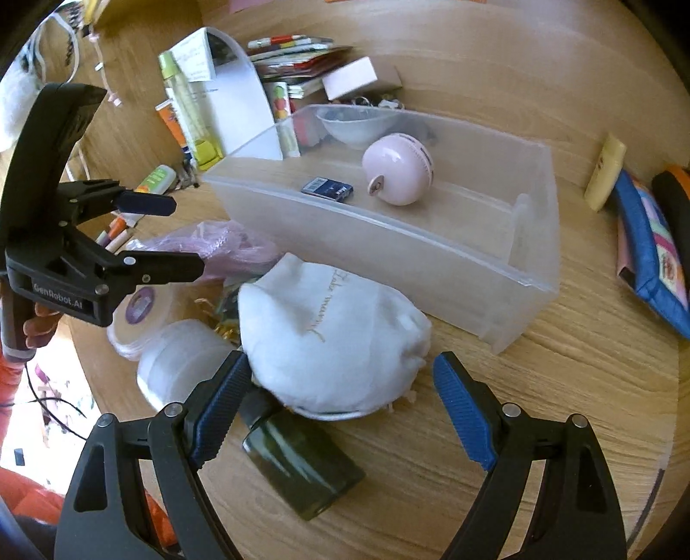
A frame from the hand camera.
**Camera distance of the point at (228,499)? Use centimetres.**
11.9 centimetres

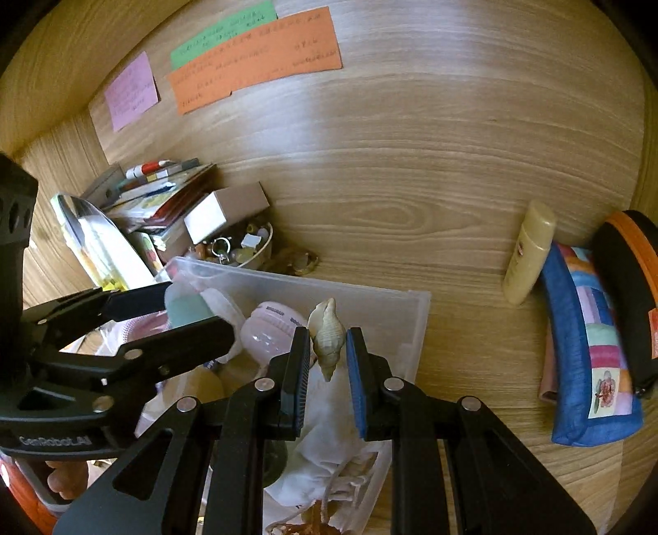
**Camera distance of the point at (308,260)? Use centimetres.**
30.2 centimetres

